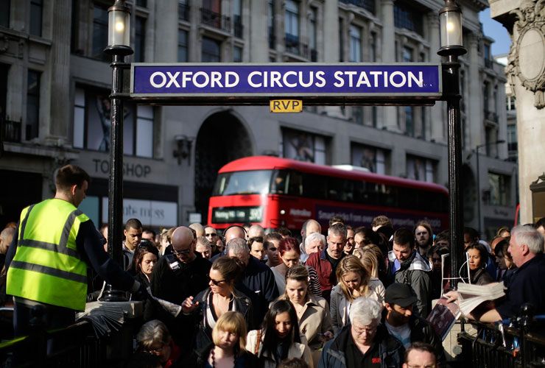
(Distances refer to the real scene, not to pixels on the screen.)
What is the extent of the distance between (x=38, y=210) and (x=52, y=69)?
79.5 ft

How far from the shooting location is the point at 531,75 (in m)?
12.6

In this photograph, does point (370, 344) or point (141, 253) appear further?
point (141, 253)

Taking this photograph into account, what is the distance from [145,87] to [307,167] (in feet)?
59.5

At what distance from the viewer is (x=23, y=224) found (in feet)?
17.5

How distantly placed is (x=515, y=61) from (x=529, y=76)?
0.47 metres

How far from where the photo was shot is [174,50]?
33.1 meters

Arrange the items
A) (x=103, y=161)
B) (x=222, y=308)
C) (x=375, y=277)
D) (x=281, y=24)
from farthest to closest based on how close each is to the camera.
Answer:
(x=281, y=24)
(x=103, y=161)
(x=375, y=277)
(x=222, y=308)

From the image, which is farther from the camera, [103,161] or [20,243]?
[103,161]

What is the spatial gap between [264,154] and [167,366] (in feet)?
104

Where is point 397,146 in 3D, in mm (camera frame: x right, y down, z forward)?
(8851, -2689, 47938)

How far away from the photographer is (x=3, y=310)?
5898 mm

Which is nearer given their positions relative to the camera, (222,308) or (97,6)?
(222,308)

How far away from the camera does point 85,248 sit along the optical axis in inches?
207

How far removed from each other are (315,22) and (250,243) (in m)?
34.9

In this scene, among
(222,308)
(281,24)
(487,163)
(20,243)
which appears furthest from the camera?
(487,163)

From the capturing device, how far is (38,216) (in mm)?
5312

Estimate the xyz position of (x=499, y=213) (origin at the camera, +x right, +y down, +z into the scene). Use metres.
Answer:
(19.43, 2.49, 57.81)

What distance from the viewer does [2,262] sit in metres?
8.99

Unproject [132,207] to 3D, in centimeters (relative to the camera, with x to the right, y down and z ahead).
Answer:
(-640, 110, 3098)

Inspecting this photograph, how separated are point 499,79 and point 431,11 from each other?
1237 cm

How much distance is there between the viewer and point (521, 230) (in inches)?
225

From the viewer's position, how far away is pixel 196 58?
34125 millimetres
